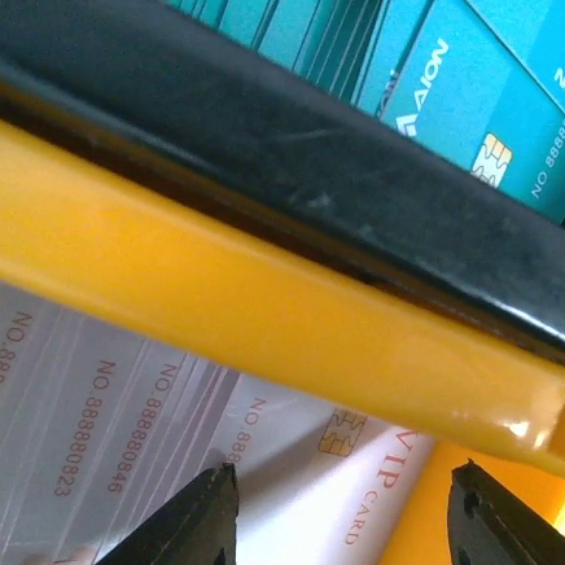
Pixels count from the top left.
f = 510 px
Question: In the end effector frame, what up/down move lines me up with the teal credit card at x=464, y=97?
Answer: 6.8 cm up relative to the gripper axis.

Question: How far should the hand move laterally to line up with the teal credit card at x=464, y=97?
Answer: From here, 2.2 cm to the right.

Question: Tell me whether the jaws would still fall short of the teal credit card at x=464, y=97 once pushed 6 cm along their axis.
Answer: No.

